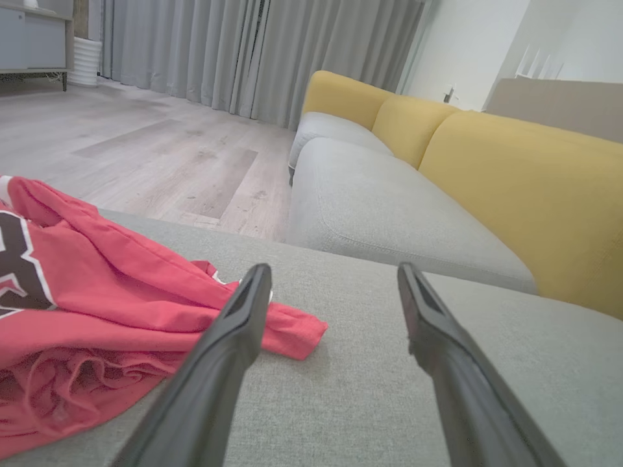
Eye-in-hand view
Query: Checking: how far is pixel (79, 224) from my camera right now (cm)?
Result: 24.4 centimeters.
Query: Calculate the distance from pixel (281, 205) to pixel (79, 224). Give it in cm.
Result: 130.8 centimeters.
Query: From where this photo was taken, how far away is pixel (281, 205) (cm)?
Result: 154.5 centimeters.
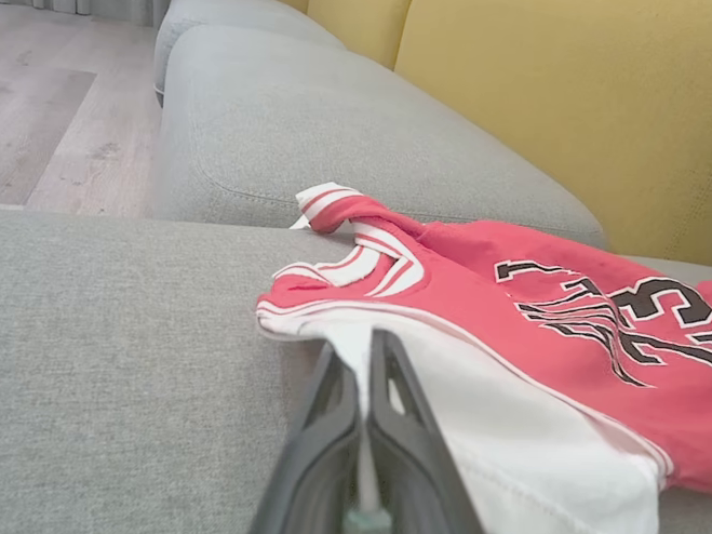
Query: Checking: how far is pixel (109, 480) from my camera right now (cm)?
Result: 16.2 centimeters.
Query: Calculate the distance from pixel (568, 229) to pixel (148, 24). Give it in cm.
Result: 321.0 centimeters.
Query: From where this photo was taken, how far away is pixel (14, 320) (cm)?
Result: 21.9 centimeters.
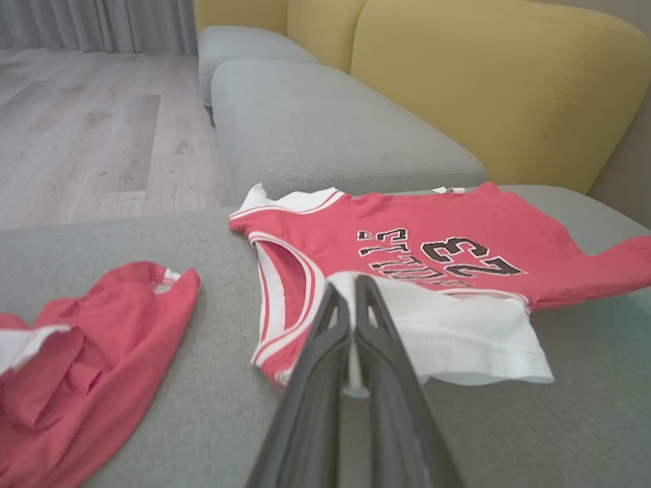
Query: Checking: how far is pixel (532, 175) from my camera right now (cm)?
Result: 75.7 centimeters.
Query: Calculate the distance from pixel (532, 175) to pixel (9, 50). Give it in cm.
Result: 367.5 centimeters.
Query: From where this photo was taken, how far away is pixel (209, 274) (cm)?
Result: 32.1 centimeters.
